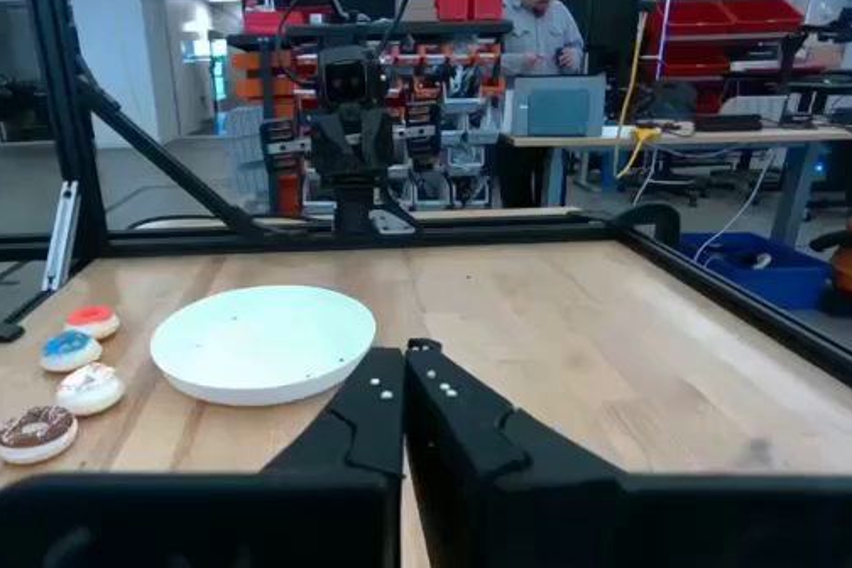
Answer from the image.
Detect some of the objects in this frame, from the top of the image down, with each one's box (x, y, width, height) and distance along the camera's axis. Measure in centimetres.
- red plastic bin: [647, 0, 88, 39]; 319.9 cm
- red plastic bin: [646, 49, 84, 29]; 323.9 cm
- blue plastic bin: [681, 233, 151, 76]; 220.8 cm
- white plate: [150, 286, 225, 120]; 48.1 cm
- white frosted donut: [66, 306, 54, 34]; 52.1 cm
- red frosted donut: [68, 306, 45, 20]; 53.0 cm
- white frosted donut: [41, 330, 62, 42]; 46.7 cm
- blue frosted donut: [44, 330, 49, 28]; 47.6 cm
- white frosted donut: [56, 363, 69, 53]; 40.5 cm

